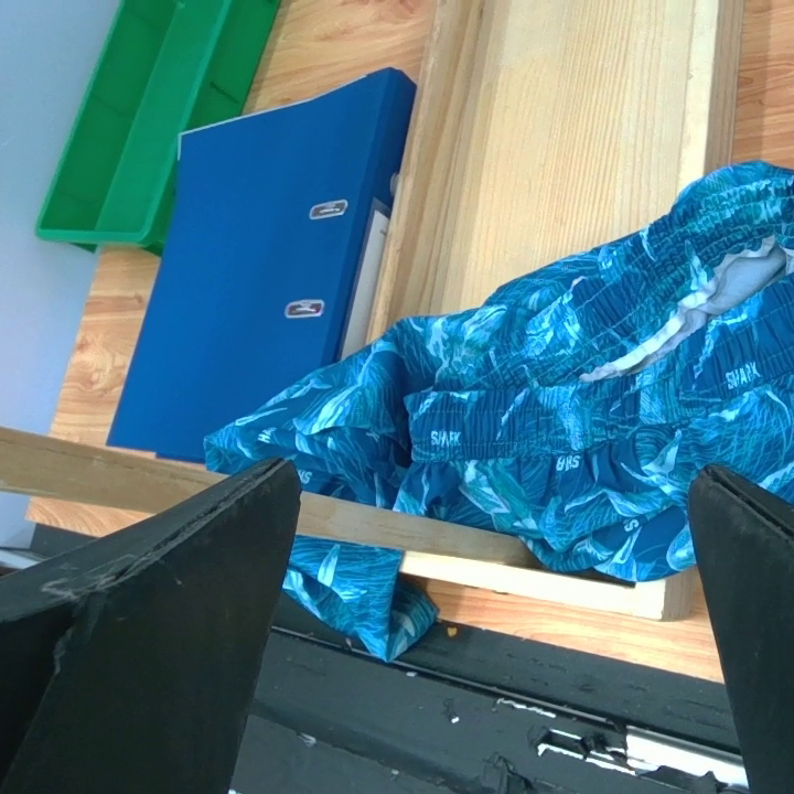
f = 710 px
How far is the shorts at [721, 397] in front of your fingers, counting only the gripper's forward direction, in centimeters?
About 14.2 cm, forward only.

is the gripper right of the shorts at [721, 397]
No

